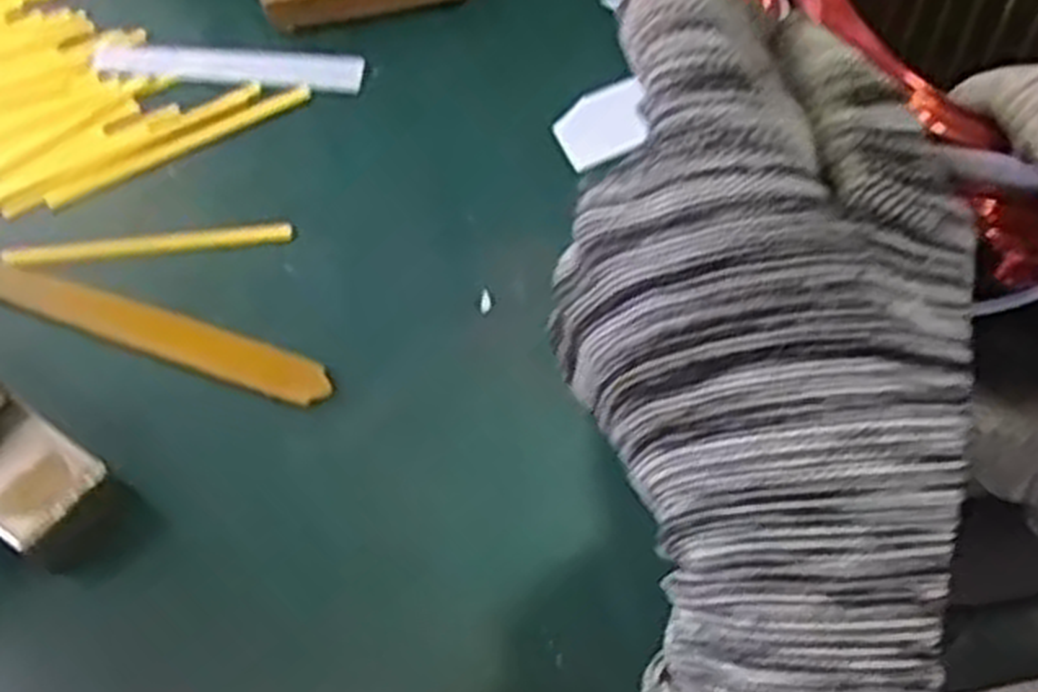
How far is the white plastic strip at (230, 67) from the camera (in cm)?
44.1
